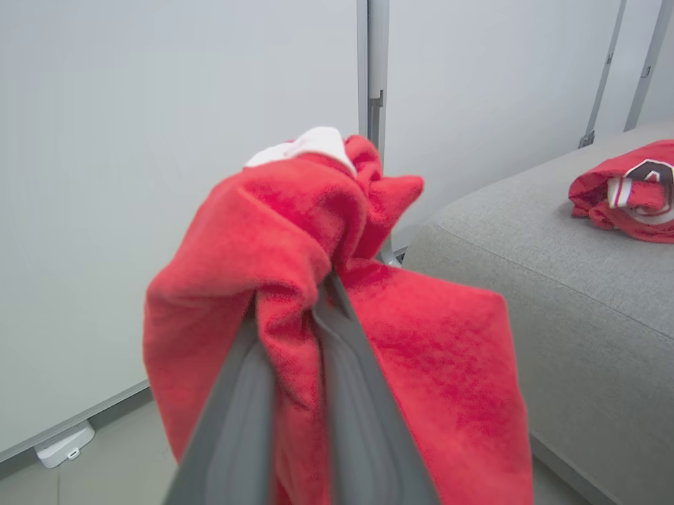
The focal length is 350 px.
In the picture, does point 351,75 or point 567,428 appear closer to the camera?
point 567,428

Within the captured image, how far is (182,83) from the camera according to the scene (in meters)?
0.473

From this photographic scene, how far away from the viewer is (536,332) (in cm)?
43.0

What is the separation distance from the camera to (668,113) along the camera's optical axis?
46.51 inches

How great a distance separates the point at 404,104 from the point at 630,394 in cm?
63.2

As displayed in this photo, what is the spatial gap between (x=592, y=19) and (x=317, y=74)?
1033 millimetres

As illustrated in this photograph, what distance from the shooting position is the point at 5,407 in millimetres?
497

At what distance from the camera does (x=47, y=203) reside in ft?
1.407

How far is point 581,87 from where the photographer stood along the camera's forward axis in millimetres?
1200

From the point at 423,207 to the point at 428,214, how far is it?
0.044m

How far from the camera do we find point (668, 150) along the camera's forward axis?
1.336 feet

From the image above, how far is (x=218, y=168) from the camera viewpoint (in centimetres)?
55.9

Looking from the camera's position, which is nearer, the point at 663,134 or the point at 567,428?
the point at 567,428

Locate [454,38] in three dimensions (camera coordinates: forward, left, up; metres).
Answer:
(0.756, -0.262, 0.476)

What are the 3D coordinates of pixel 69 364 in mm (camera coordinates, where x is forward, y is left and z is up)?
(535, 449, -190)

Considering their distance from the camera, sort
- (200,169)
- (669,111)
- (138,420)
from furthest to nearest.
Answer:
(669,111)
(138,420)
(200,169)

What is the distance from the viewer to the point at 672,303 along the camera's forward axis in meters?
0.358

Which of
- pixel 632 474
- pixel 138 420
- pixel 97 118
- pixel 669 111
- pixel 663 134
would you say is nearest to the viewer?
pixel 632 474

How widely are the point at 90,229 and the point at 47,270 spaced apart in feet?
0.282

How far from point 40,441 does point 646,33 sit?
2007 mm

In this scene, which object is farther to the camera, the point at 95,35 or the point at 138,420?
the point at 138,420

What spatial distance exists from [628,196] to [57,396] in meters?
0.887

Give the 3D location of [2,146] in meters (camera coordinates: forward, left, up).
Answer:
(0.375, 0.416, 0.131)
